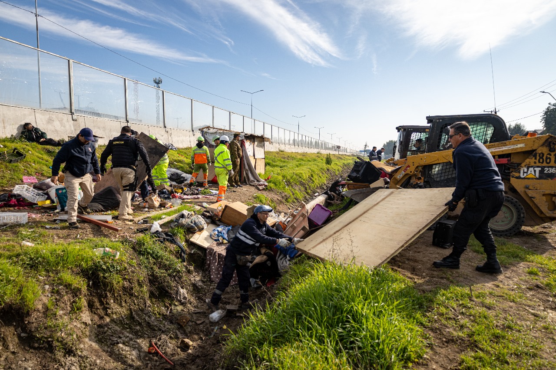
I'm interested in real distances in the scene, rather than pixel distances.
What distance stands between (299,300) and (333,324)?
450 mm

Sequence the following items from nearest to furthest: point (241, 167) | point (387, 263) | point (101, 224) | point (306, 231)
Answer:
1. point (387, 263)
2. point (101, 224)
3. point (306, 231)
4. point (241, 167)

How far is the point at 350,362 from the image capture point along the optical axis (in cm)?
210

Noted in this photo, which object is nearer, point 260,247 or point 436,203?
point 436,203

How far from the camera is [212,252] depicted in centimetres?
546

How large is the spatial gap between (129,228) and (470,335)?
519 cm

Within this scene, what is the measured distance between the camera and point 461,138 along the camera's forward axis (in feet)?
12.7

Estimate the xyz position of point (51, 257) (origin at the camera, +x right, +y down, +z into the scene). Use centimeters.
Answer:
(-275, 88, 342)

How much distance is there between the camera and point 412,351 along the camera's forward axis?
2219 mm

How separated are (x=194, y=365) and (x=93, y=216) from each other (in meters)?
3.39

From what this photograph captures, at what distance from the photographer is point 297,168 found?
1678 cm

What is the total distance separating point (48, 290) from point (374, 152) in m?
15.8

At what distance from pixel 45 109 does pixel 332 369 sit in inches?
457

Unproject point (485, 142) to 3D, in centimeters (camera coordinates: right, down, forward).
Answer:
(493, -101, 669)

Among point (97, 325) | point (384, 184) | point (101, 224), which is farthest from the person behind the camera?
point (384, 184)

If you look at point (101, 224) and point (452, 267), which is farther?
point (101, 224)

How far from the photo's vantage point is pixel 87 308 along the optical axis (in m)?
3.33

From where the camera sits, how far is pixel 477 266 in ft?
12.5

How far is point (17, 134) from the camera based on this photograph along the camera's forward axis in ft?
28.0

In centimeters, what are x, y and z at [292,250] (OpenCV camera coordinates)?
(27, 117, 501)

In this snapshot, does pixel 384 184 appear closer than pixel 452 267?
No

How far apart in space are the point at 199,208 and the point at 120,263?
3074mm

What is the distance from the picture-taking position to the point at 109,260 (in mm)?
3830
